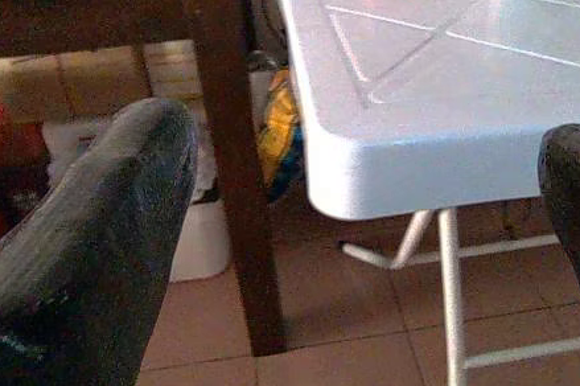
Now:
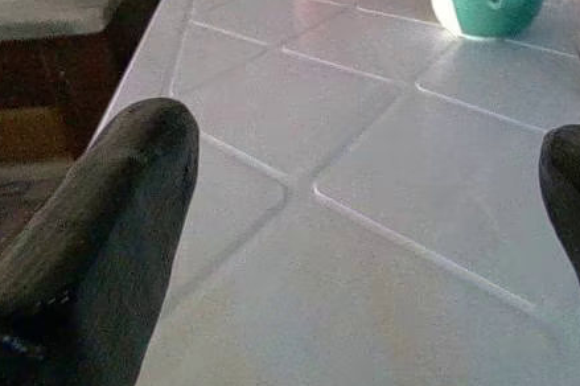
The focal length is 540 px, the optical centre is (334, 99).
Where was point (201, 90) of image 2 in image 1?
out of view
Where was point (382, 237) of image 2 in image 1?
[496, 49]
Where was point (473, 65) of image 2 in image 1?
out of view
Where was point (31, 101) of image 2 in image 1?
[171, 34]
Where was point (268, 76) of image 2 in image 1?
out of view
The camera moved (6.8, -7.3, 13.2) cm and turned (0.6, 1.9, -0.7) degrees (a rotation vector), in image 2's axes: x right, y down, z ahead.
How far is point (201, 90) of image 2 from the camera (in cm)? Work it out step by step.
In image 1: out of view, so can't triangulate
Depth ~ 30.1 cm
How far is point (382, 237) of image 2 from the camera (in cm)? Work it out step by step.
In image 1: (496, 49)
Lens distortion: small
Corrected for the turn = (496, 49) rotated by (-0.6, -1.9, 0.7) degrees = (477, 57)
Disparity in y = 57 - 237 = -180 px
Pixels from centre = 57 - 99 = -42 px
Depth = (focal length * move down - pixels from centre * move ahead) / disparity = (540 * (-7.3) - (-42) * 13.2) / (-180) = (-3942 - (-554.4)) / (-180) = -3387.6 / (-180) = 18.8 cm
